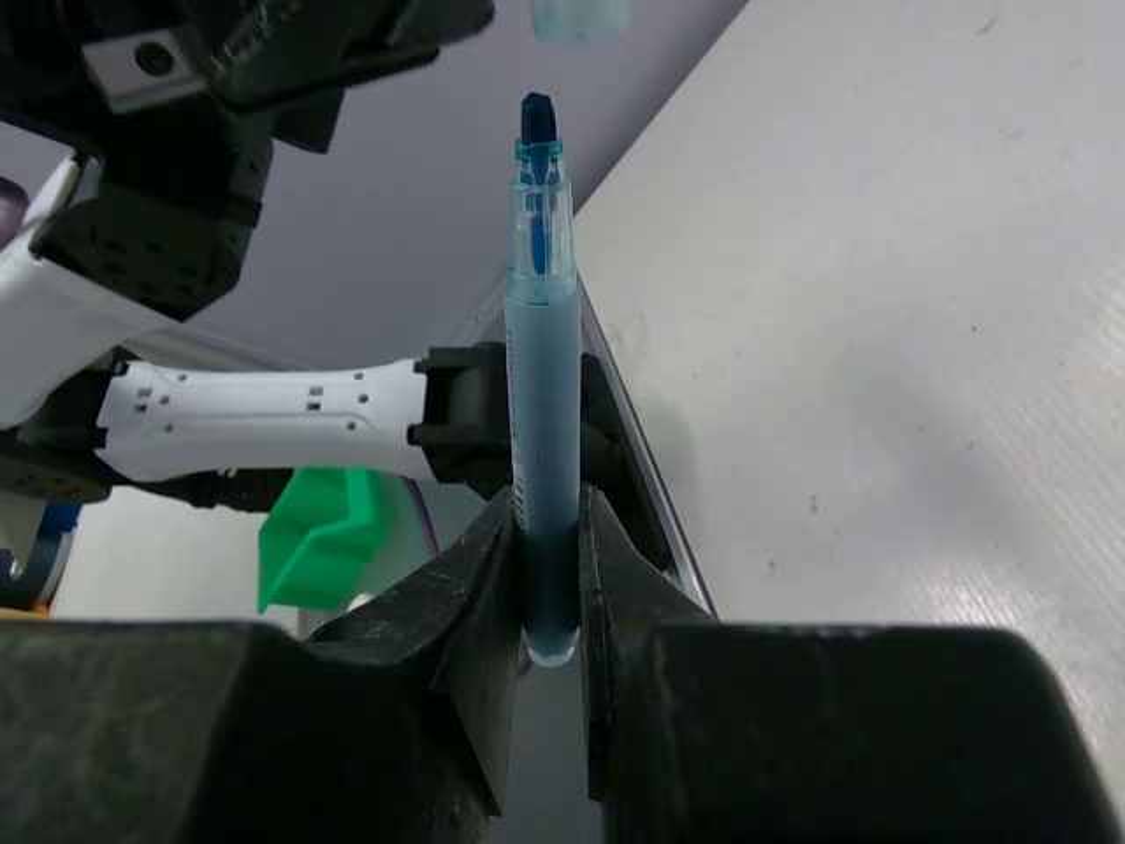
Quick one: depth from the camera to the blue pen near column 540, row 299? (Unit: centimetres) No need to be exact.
9 cm.
